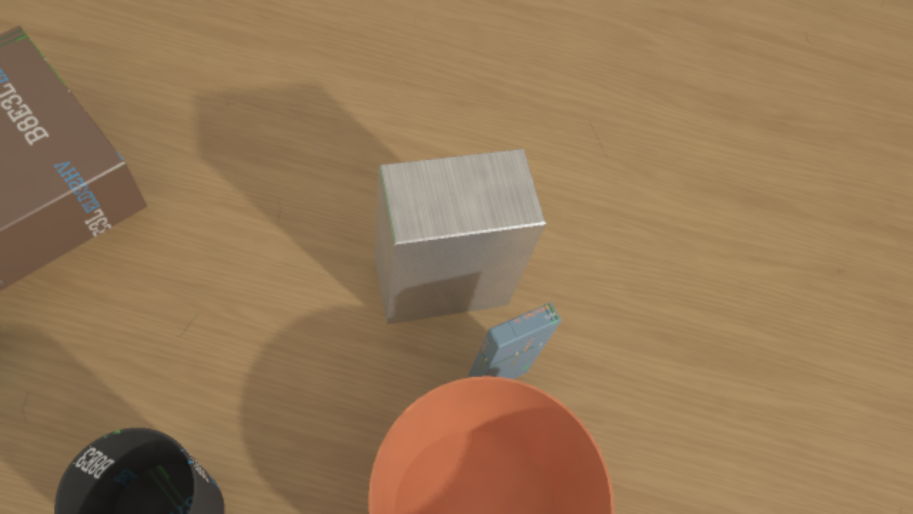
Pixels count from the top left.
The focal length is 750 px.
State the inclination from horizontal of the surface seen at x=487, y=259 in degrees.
90
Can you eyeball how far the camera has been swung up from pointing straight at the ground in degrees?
27
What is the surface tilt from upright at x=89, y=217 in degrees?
0
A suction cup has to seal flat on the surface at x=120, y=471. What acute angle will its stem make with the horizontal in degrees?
0
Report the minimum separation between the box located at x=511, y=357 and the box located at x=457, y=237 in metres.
0.03
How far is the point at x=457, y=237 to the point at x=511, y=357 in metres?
0.07
